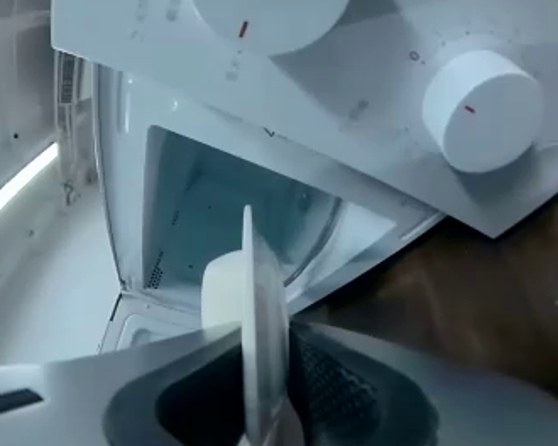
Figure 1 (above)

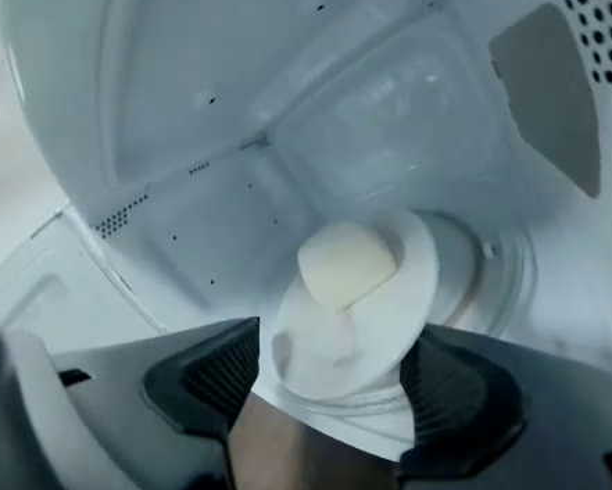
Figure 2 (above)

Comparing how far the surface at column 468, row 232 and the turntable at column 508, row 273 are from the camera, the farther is the surface at column 468, row 232.
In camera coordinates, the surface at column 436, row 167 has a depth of 0.218 metres.
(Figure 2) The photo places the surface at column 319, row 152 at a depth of 0.293 metres.
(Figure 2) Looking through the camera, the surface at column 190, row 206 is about 0.222 metres away.
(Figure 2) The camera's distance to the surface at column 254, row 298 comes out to 0.253 metres.
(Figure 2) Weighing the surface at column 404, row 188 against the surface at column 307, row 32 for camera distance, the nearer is the surface at column 307, row 32.
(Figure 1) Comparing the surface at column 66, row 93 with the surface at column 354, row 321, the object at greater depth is the surface at column 66, row 93.
